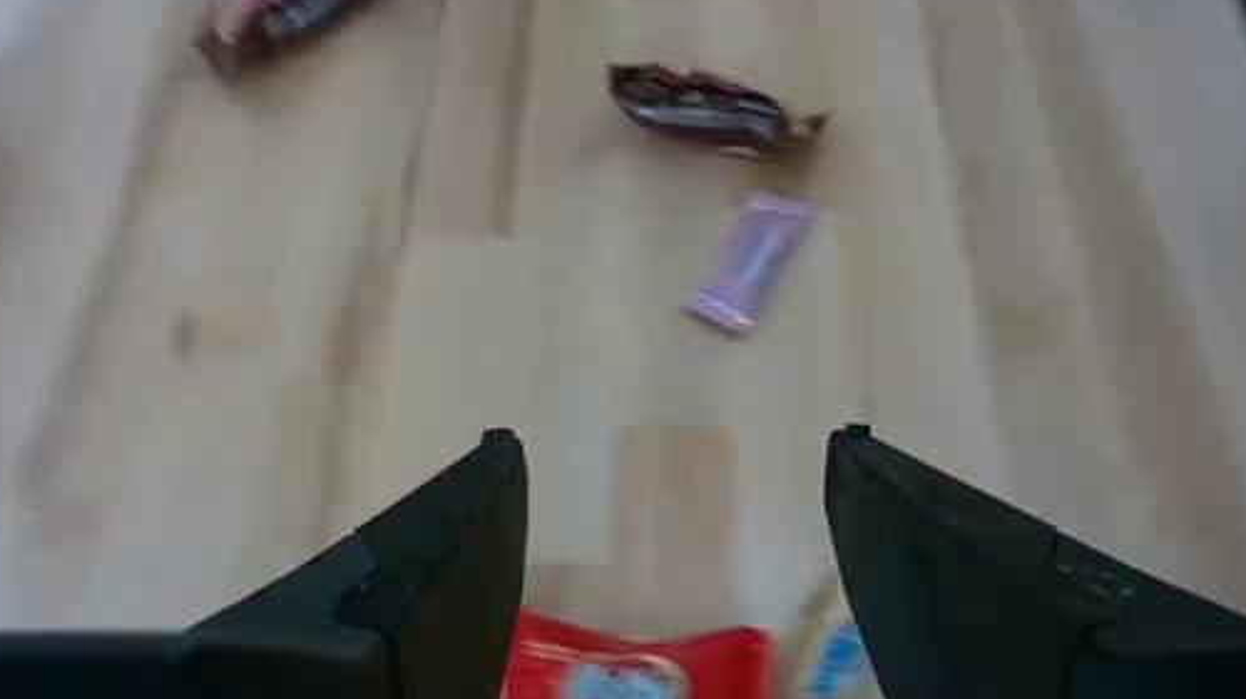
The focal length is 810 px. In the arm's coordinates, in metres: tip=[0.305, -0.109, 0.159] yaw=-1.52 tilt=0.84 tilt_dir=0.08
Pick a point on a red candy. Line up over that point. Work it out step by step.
Red candy: at (637, 685)
Spot straight below the gripper: (655, 631)
Error right in the image ~ -0.006 m
Error up in the image ~ -0.018 m
Image right, in the arm's axes = (cos(yaw), sin(yaw)) = (cos(-1.52), sin(-1.52)) = (0.051, -0.999)
Image up, in the arm's axes = (-sin(yaw), cos(yaw)) = (0.999, 0.051)
Move = error right * image right + error up * image up = -0.006 * (0.051, -0.999) + (-0.018) * (0.999, 0.051) = (-0.018, 0.005) m
Target = tip + move = (0.305, -0.109) + (-0.018, 0.005) = (0.287, -0.104) m
Distance to move = sqrt((-0.018)**2 + 0.005**2) = 0.019 m
Lined up to begin with (within 0.02 m)? 0.019 < 0.02, so yes
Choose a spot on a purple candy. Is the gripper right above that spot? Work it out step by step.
Purple candy: at (749, 264)
Spot straight below the gripper: (655, 631)
Error right in the image ~ 0.039 m
Error up in the image ~ 0.129 m
Image right, in the arm's axes = (cos(yaw), sin(yaw)) = (cos(-1.52), sin(-1.52)) = (0.051, -0.999)
Image up, in the arm's axes = (-sin(yaw), cos(yaw)) = (0.999, 0.051)
Move = error right * image right + error up * image up = 0.039 * (0.051, -0.999) + 0.129 * (0.999, 0.051) = (0.131, -0.032) m
Target = tip + move = (0.305, -0.109) + (0.131, -0.032) = (0.436, -0.141) m
Distance to move = sqrt(0.131**2 + (-0.032)**2) = 0.135 m
Lined up (within 0.02 m)? 0.135 >= 0.02, so no
